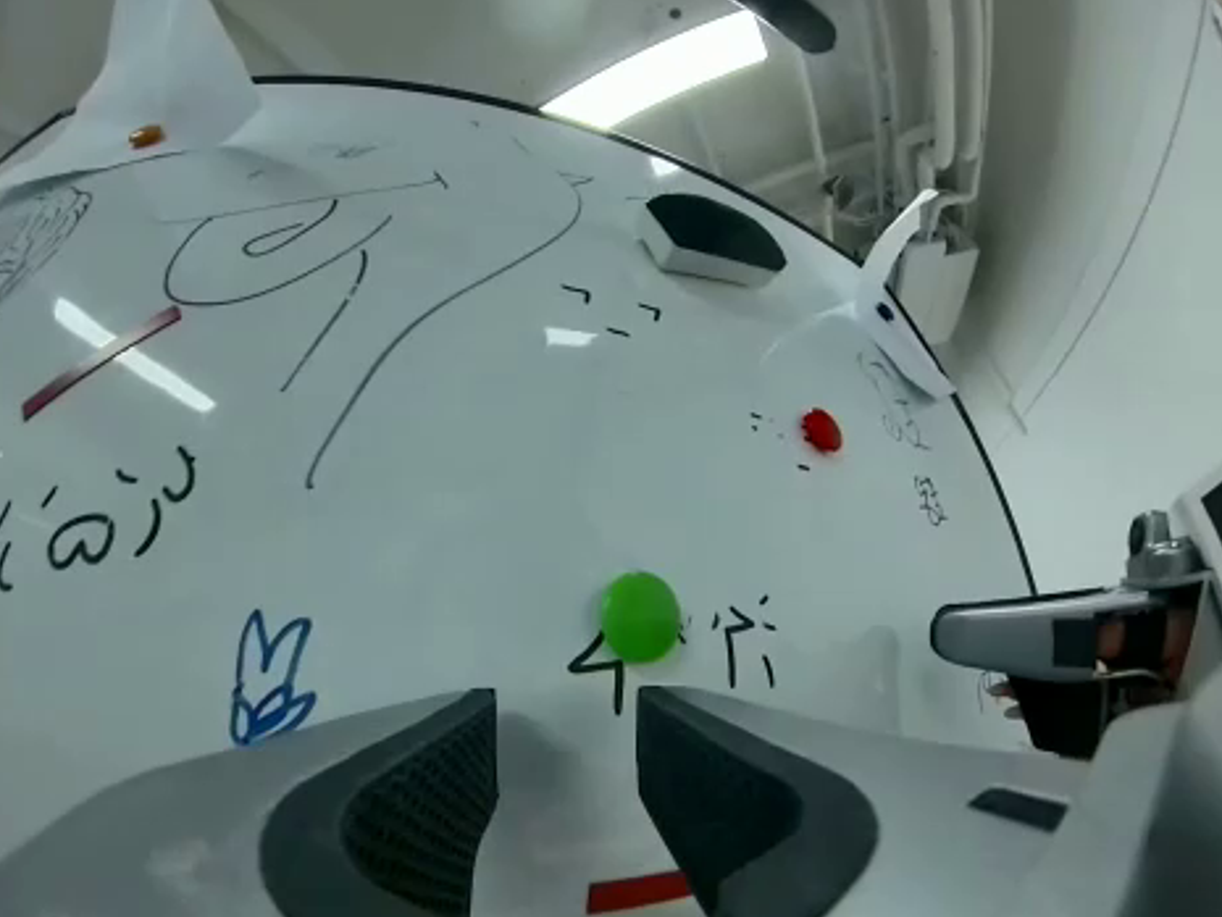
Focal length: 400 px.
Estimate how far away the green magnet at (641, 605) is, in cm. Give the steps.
Actual size: about 3.0 cm
Edges: (641, 571), (641, 663)
Size in the image = 663 - 571 = 92 px
Distance from the camera = focal length * actual size / size in the image = 400 * 3.0 / 92 = 13.0 cm
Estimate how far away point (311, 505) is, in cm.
11.2
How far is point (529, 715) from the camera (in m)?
0.11
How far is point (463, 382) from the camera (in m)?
0.15
